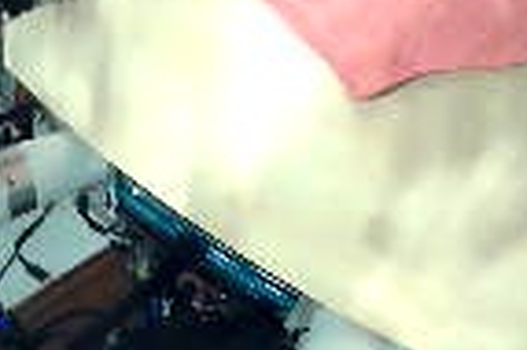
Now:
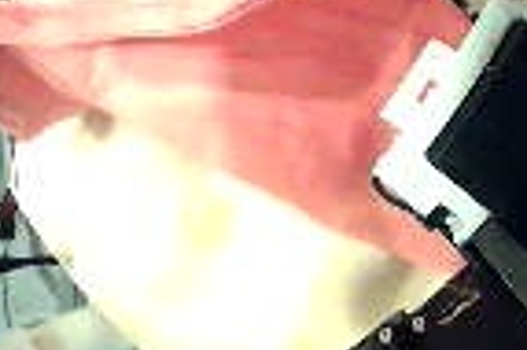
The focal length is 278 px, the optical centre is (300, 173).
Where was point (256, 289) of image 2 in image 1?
[185, 12]
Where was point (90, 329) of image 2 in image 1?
[61, 153]
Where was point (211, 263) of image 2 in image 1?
[145, 5]
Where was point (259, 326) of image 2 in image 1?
[191, 59]
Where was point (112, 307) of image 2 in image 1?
[76, 115]
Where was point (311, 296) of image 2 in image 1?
out of view
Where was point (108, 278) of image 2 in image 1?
[71, 83]
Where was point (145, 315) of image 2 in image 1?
[99, 104]
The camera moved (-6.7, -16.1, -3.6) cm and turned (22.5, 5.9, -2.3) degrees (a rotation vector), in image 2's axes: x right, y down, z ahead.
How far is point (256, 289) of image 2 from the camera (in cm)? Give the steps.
Match in image 1: (185, 12)
Lens distortion: too large to triangulate
Depth ≈ 25.2 cm
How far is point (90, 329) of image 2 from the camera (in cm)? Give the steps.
Match in image 1: (61, 153)
Lens distortion: too large to triangulate
Depth ≈ 30.1 cm
